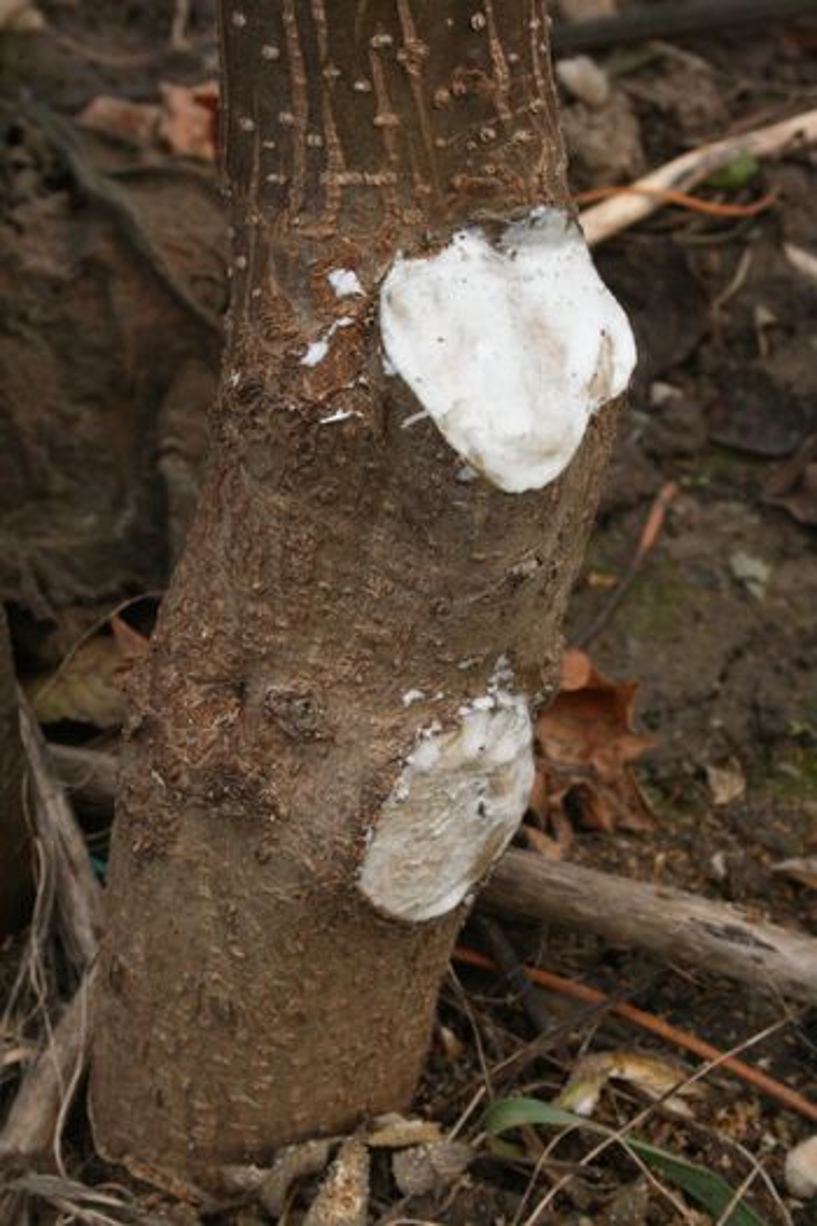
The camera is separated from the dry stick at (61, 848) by 64.2 cm.
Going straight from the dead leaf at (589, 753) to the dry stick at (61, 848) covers 16.5 cm.
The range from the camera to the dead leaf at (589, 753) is 71.3 cm.
